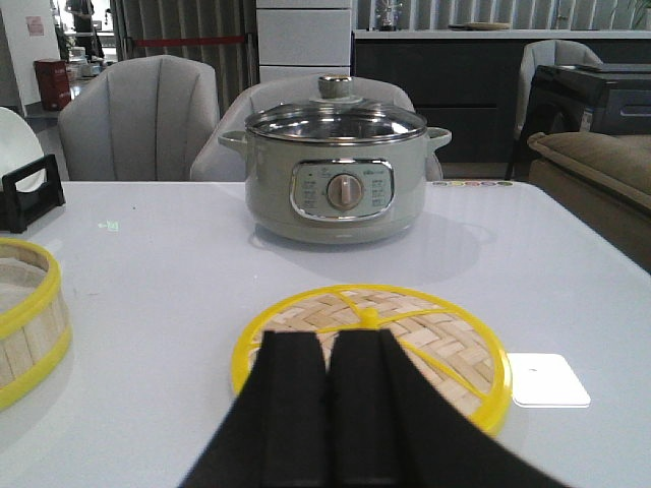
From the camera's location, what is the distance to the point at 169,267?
58.3 centimetres

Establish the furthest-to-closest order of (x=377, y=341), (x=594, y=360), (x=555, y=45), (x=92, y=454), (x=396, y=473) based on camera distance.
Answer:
(x=555, y=45) > (x=594, y=360) > (x=92, y=454) > (x=377, y=341) > (x=396, y=473)

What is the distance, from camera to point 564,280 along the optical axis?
55.9cm

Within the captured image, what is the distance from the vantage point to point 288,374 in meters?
0.100

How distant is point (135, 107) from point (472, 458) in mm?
1594

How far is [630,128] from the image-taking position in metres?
1.719

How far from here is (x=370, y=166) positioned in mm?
567

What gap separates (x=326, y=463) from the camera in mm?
82

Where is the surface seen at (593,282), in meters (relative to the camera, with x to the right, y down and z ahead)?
(0.298, 0.055, 0.555)

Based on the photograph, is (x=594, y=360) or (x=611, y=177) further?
(x=611, y=177)

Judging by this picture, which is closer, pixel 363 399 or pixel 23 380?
pixel 363 399

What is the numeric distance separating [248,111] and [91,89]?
2.318 ft

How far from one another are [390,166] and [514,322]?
21.7 centimetres

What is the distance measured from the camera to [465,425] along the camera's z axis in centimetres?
8.0

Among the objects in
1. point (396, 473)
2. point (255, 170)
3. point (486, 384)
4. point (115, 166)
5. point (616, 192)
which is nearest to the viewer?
point (396, 473)

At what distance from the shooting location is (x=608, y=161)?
4.277 feet

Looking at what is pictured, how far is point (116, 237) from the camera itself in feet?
2.174

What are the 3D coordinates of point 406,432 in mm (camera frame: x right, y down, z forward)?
(13, 32, 79)

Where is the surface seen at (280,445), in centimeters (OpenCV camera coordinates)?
(-0.7, 3.5, 8.3)

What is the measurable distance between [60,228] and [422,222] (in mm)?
502

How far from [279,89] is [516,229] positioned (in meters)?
0.568

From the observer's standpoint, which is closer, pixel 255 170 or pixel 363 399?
pixel 363 399

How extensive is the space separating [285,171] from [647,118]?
1631 mm
